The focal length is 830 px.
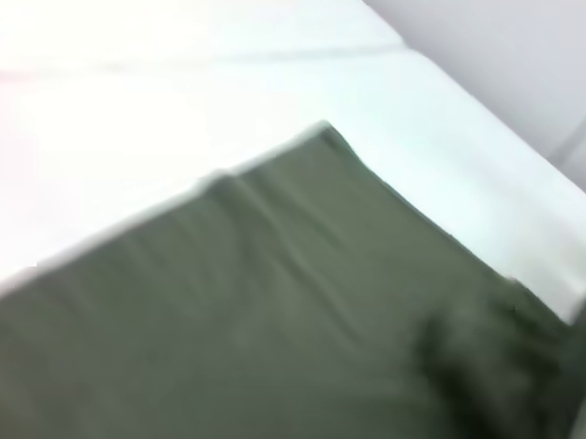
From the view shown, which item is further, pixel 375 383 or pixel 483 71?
pixel 483 71

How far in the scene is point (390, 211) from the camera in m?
0.608

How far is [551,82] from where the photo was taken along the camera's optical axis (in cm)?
92.5

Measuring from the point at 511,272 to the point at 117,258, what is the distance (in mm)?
344

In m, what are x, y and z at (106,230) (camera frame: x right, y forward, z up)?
(-0.096, 0.426, -0.006)

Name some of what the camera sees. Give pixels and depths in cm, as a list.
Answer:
- shirt (215, 369): 39.1 cm

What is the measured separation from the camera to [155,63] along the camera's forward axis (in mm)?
585

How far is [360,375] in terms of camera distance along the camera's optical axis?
441mm

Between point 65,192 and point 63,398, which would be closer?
point 63,398

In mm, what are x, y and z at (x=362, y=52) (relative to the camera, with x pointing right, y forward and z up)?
(69, 829, 166)

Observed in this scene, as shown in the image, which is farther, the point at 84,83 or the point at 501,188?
the point at 501,188

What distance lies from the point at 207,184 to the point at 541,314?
272 millimetres

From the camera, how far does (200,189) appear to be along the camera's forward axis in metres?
0.498

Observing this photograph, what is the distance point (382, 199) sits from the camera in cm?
61.7

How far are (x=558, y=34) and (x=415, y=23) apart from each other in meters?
0.165

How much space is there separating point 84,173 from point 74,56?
0.117m

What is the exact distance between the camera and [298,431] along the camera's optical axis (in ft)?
1.258

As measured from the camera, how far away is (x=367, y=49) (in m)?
0.846
